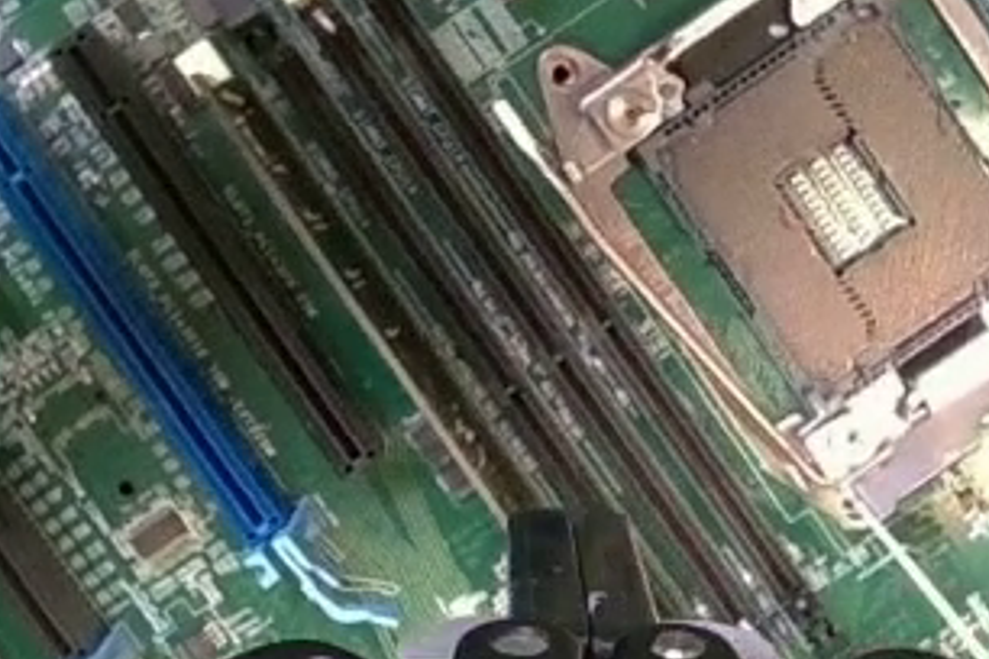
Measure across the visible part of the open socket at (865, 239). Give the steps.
Actual span ≈ 8.4 cm
Edges: (705, 10), (981, 404)
Span in the image = sqrt((981 - 705)^2 + (404 - 10)^2) = 481 px
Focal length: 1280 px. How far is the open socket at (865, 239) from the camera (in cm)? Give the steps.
Depth = focal length * actual span / span in the image = 1280 * 8.4 / 481 = 22.4 cm
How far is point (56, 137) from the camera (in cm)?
22.7
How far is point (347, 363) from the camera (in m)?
0.227
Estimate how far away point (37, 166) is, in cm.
21.7
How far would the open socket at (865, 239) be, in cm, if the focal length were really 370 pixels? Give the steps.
Depth = focal length * actual span / span in the image = 370 * 8.4 / 481 = 6.5 cm
